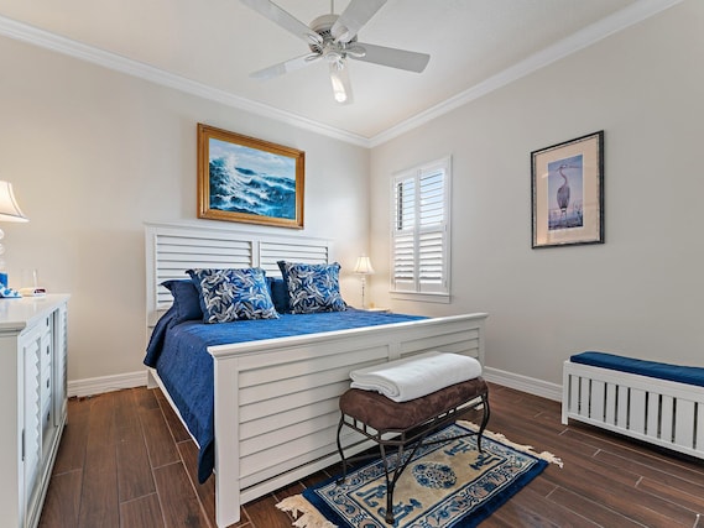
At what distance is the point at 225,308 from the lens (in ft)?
8.01

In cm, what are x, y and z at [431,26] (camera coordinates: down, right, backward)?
(-174, 58, -243)

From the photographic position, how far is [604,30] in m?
2.44

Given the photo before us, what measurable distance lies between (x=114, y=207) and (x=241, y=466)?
251 centimetres

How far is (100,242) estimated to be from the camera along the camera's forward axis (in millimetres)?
2779

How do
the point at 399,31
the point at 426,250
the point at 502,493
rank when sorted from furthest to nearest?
the point at 426,250 > the point at 399,31 > the point at 502,493

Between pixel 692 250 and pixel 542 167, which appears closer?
pixel 692 250

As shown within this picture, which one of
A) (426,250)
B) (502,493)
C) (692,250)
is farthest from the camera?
(426,250)

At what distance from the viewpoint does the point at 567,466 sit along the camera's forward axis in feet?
5.93

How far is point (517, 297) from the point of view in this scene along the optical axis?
3.01m

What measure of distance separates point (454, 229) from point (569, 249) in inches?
43.8

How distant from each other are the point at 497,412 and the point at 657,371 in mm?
1010

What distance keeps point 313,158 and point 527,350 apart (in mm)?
3113

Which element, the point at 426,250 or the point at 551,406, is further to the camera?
the point at 426,250

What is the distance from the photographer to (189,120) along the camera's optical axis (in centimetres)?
321

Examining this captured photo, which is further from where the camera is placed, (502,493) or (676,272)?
(676,272)

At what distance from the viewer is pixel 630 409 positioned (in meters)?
2.04

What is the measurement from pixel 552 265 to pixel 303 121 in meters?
3.05

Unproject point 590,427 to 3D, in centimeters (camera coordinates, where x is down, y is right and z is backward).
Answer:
(112, 164, -230)

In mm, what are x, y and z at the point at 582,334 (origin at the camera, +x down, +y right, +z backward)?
(546, 1779, -2596)

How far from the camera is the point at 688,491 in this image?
1.61 m

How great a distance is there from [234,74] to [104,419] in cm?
300

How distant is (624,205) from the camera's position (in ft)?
7.84
